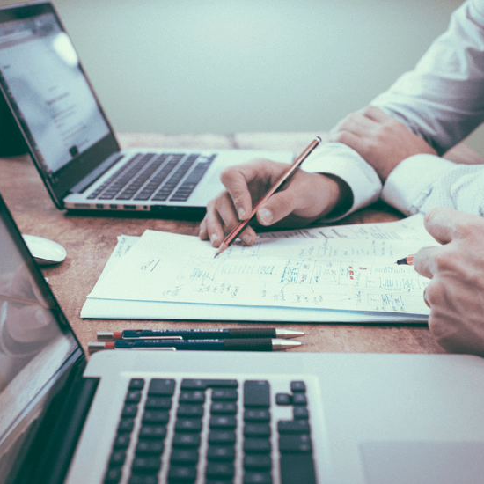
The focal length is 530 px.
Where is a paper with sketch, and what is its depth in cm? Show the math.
Pixel: (270, 274)
Opposite edges: (109, 271), (426, 279)
Size in pixels = sqrt((426 - 109)**2 + (279 - 271)**2) = 317 px
Real size ~ 22.6 cm
Distance = focal length * real size / size in pixels = 530 * 22.6 / 317 = 37.8 cm
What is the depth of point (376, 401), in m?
0.266
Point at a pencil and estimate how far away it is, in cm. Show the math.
Pixel: (268, 194)
Opposite edges: (215, 256), (319, 137)
Size in pixels = sqrt((319 - 215)**2 + (256 - 137)**2) = 158 px
Real size ~ 12.9 cm
Distance = focal length * real size / size in pixels = 530 * 12.9 / 158 = 43.3 cm
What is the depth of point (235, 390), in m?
0.264
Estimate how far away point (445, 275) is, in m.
0.320
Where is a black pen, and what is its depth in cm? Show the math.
Pixel: (196, 345)
Opposite edges: (87, 345), (300, 343)
Size in pixels = sqrt((300 - 87)**2 + (345 - 343)**2) = 213 px
Real size ~ 12.5 cm
Distance = focal length * real size / size in pixels = 530 * 12.5 / 213 = 31.1 cm
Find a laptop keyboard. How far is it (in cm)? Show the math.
Pixel: (155, 178)
Opposite edges: (87, 197), (216, 157)
Size in pixels = sqrt((216 - 87)**2 + (197 - 157)**2) = 135 px
Real size ~ 13.9 cm
Distance = focal length * real size / size in pixels = 530 * 13.9 / 135 = 54.6 cm
